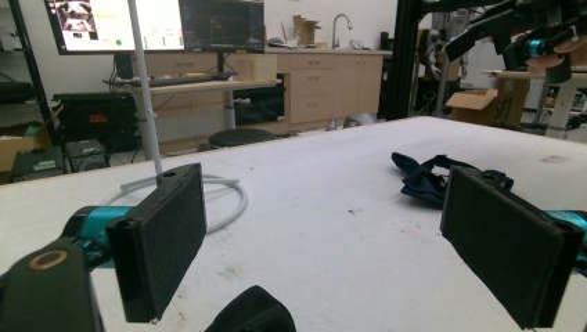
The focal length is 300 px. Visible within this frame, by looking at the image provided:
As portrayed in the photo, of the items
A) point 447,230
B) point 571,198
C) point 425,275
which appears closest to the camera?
point 447,230

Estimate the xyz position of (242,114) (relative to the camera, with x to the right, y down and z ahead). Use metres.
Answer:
(-0.484, -0.492, 2.860)

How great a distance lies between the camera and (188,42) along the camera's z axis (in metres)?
1.734

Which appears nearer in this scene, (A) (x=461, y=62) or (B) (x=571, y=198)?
(B) (x=571, y=198)

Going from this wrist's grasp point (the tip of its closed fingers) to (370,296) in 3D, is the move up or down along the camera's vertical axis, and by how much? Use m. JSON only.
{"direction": "down", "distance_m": 0.071}

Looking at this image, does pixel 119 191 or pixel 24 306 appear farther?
pixel 119 191

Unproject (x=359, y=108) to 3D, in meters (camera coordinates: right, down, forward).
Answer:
(0.770, -0.676, 3.545)

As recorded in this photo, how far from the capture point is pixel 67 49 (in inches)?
50.89

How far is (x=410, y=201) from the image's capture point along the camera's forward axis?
11.76 inches

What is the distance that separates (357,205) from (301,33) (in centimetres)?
327.0

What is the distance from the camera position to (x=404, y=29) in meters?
1.413

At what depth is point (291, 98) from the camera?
3.036 m

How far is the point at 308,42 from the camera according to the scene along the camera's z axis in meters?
3.269

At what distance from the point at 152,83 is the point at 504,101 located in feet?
7.401

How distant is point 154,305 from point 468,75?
4.421m

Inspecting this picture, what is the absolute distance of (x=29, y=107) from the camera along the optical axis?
90.70 inches

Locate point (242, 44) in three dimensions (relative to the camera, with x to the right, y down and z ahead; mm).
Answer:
(-329, -781, 1935)

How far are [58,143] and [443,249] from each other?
2.821 metres

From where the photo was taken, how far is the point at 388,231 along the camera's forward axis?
247mm

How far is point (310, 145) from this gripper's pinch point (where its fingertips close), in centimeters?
36.7

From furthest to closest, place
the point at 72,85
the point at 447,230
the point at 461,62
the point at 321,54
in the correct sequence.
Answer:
the point at 461,62
the point at 321,54
the point at 72,85
the point at 447,230

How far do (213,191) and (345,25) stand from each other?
12.034ft

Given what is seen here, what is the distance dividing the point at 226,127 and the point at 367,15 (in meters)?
2.570

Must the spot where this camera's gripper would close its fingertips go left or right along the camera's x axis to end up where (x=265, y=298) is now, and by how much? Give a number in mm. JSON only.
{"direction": "left", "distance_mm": 25}

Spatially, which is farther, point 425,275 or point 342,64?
point 342,64

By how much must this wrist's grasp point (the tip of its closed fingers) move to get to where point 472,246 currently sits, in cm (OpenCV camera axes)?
(3.9, 1.4, -3.3)

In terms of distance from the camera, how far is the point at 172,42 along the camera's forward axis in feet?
5.338
